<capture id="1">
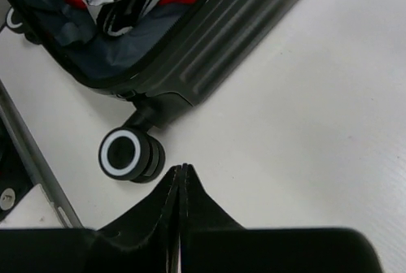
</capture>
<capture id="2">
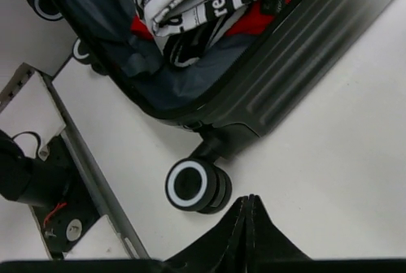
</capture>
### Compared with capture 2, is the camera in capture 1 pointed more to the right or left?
right

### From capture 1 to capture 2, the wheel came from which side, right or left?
left

